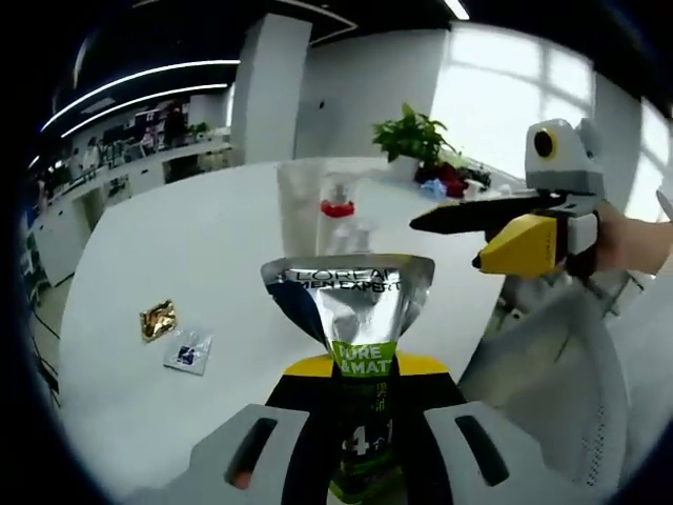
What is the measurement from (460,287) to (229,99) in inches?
226.06

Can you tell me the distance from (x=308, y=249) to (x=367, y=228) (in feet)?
0.25

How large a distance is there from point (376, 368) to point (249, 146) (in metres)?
2.82

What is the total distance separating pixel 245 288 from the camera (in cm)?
30.1

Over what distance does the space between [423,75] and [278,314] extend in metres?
2.65

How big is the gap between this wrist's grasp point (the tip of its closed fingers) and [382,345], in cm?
2.8

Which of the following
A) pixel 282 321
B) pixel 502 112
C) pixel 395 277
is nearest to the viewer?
pixel 395 277

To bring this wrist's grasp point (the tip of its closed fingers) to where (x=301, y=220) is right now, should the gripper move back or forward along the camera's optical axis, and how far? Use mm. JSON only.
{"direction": "forward", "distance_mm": 113}

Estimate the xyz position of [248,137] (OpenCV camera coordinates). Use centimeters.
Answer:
(-128.0, -143.6, 209.6)

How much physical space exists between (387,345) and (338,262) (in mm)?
56

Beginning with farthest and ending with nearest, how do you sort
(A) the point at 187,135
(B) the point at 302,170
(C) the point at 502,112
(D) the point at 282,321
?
(A) the point at 187,135, (C) the point at 502,112, (D) the point at 282,321, (B) the point at 302,170

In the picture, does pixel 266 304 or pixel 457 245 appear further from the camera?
pixel 457 245

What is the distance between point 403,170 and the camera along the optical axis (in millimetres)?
954

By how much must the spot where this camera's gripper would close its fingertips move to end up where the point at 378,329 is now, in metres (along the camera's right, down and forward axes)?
(0.013, -0.016, -0.017)

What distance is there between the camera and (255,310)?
0.27 metres

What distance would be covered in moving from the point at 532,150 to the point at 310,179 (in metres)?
0.22

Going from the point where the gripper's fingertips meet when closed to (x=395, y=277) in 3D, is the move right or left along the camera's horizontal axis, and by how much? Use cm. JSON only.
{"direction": "right", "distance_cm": 2.4}

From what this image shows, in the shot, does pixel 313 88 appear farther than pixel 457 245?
Yes

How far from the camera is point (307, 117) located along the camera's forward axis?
2.83 metres

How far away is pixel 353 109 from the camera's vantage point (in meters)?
2.39

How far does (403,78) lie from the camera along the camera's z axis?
1.86m

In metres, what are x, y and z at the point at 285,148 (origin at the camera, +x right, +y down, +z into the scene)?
(-0.955, -1.464, 2.574)

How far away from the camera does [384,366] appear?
9.7 centimetres

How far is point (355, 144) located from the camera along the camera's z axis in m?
2.60

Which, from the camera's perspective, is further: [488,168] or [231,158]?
[231,158]

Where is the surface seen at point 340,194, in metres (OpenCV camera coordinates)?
(-0.021, -0.078, 0.258)

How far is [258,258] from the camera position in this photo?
14.40 inches
